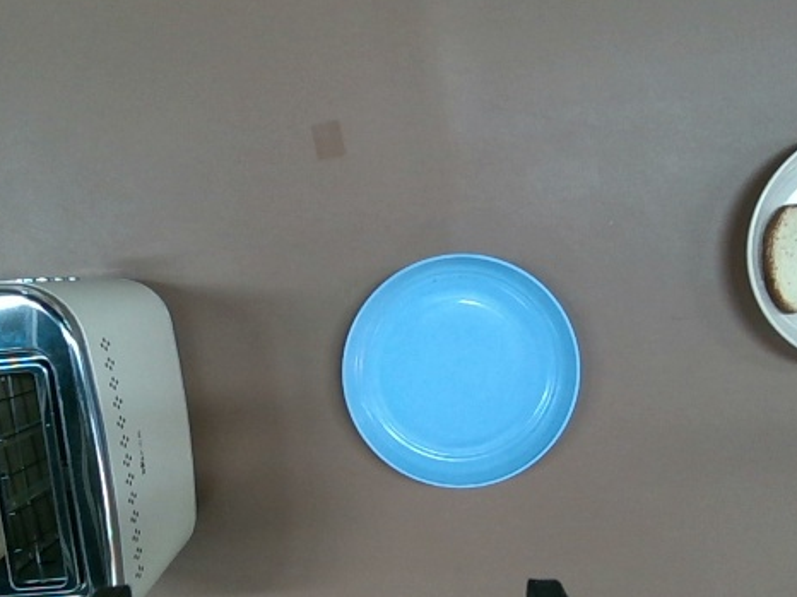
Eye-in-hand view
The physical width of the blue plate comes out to 20.2 cm.
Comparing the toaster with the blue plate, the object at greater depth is the blue plate.
